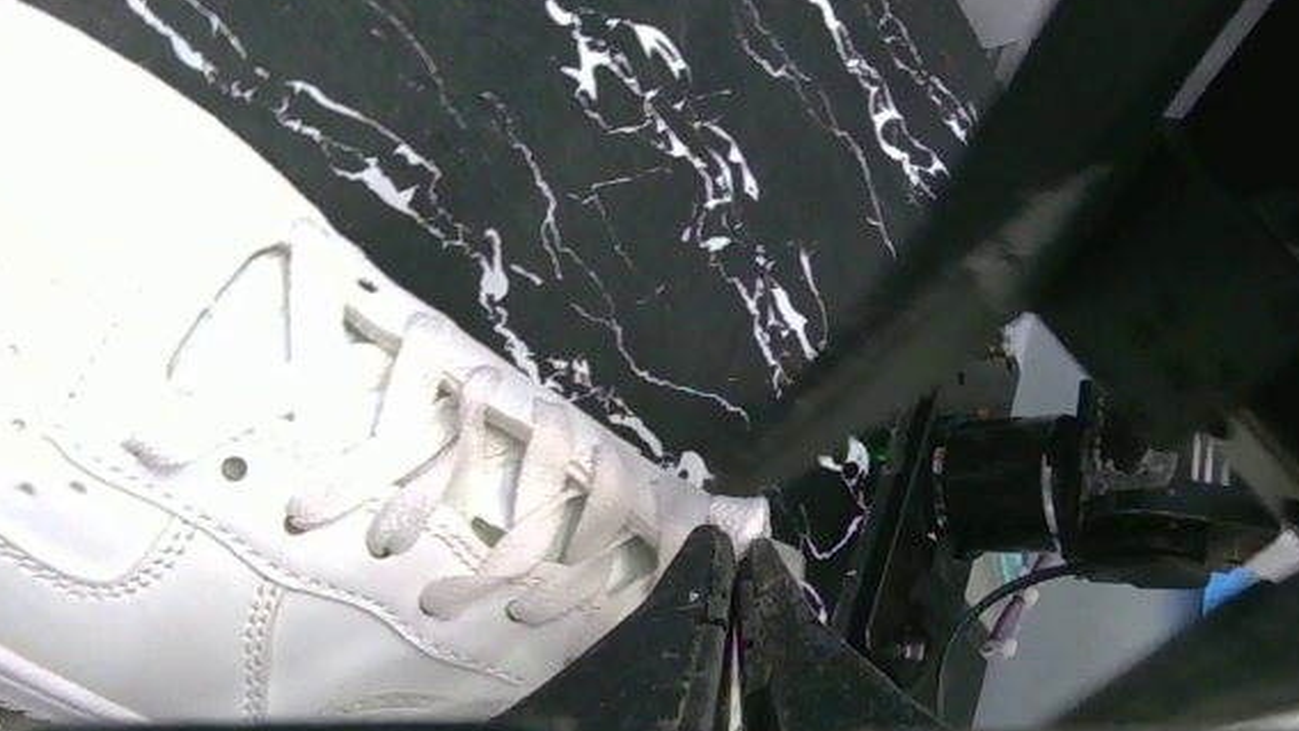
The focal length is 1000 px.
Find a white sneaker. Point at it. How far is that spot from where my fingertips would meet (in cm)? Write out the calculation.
Where the fingertips would meet: at (731, 549), depth ≈ 14.9 cm
White sneaker: at (189, 491), depth ≈ 15.6 cm
Ahead = object depth − fingertip depth = 15.6 − 14.9 = 0.7 cm
Right of the fingertips ≈ -8.6 cm
Down from the fingertips ≈ -0.8 cm
Distance = √(ahead² + right² + down²) = √(0.7² + (-8.6)² + (-0.8)²) = 8.7 cm
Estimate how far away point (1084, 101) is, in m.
0.134
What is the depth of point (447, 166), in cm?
27.5
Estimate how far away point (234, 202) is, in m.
0.164
